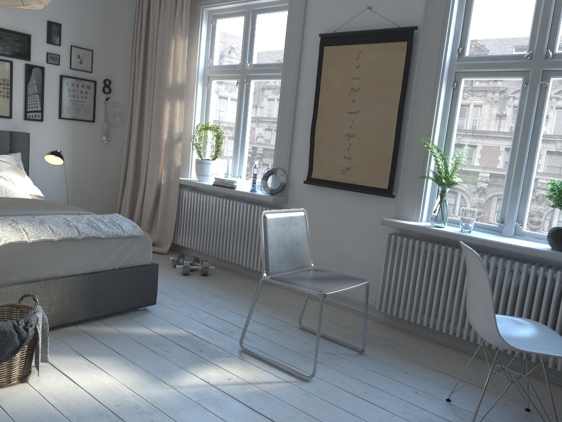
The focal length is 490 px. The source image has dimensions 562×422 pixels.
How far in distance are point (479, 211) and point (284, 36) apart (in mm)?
2172

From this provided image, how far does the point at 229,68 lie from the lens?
176 inches

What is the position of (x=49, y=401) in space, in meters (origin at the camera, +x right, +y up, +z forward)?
(-0.99, -0.77, 2.07)

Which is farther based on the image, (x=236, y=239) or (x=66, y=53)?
(x=66, y=53)

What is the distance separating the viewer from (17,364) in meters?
2.16

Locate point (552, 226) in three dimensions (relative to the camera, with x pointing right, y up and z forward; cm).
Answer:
(161, -4, 288)

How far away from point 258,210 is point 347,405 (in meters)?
2.08

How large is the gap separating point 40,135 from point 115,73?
1032mm

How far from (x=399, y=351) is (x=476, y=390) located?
1.70ft

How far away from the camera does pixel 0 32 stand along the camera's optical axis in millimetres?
4204

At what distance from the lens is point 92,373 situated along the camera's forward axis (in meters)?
2.34

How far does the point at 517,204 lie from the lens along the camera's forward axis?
2.95m

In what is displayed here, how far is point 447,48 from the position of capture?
310 cm

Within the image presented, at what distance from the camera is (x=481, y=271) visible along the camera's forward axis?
2.05 m

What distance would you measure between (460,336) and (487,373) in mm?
291

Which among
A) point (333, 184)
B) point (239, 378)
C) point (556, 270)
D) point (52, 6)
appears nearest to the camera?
point (239, 378)

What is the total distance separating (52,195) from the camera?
4.81m

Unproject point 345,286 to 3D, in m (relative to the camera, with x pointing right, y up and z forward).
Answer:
(0.35, -0.36, 2.62)

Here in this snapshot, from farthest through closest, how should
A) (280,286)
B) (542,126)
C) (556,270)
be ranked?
1. (280,286)
2. (542,126)
3. (556,270)

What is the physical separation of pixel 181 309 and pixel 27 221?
1123mm

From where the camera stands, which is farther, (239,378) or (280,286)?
(280,286)

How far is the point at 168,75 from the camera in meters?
4.54

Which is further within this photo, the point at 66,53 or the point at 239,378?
the point at 66,53
